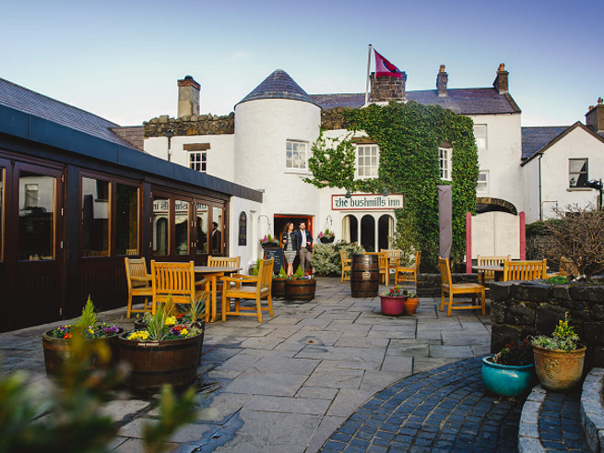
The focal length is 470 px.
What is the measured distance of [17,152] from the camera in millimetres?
6729

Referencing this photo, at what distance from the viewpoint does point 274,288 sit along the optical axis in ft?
34.8

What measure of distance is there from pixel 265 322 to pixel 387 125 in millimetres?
12001

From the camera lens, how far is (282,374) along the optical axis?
4.67 meters

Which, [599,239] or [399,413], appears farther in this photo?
[599,239]

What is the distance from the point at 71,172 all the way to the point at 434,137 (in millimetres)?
13301

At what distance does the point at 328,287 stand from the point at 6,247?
8488mm

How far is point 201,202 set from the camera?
1257 centimetres

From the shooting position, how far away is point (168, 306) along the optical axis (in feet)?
15.8

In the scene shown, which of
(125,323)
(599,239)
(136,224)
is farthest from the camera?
(136,224)

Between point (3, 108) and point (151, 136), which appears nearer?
point (3, 108)

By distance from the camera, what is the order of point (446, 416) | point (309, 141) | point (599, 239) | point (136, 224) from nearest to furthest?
point (446, 416)
point (599, 239)
point (136, 224)
point (309, 141)

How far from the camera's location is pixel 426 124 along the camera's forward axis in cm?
1757

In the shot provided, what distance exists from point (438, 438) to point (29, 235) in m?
6.33

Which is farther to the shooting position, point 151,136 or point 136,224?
point 151,136

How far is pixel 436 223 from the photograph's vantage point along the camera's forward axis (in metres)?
17.0

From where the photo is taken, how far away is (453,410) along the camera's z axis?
3680mm

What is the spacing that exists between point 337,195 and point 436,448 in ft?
49.1

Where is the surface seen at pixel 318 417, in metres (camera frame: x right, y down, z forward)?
(0.13, 1.44, 3.56)

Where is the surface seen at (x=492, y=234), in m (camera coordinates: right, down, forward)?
(6.74, 0.29, 16.50)

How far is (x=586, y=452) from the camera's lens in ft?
8.67

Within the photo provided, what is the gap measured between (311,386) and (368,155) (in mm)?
14367

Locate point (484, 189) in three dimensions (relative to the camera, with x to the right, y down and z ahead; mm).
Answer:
(9387, -1898, 24034)
